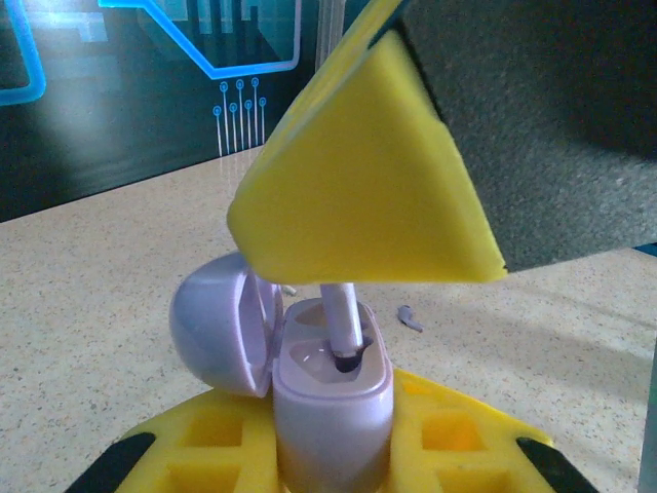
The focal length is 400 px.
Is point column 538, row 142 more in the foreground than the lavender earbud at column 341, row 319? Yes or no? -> Yes.
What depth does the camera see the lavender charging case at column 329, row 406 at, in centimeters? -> 5.7 cm.
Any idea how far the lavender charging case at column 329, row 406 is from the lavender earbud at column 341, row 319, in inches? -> 0.6 in.
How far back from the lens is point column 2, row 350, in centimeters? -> 35.0 cm.
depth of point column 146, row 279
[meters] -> 0.446 m.
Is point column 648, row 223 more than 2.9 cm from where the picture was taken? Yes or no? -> Yes.
